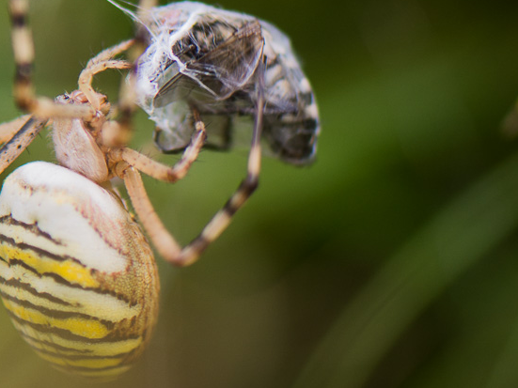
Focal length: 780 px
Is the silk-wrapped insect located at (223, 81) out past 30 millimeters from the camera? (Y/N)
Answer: Y
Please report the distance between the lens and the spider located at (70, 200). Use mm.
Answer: Close to 46 millimeters.
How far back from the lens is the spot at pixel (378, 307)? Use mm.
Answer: I'd say 64 millimeters.
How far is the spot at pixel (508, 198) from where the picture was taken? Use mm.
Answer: The camera is 64 millimeters from the spot at pixel (508, 198).
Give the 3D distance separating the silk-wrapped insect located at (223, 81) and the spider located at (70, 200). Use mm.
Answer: About 12 millimeters apart.
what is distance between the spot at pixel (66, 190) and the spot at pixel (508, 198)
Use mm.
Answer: ~38 millimeters
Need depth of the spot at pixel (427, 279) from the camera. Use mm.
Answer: 63 millimeters, roughly.
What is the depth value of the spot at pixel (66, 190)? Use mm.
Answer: The camera is 47 millimeters from the spot at pixel (66, 190).
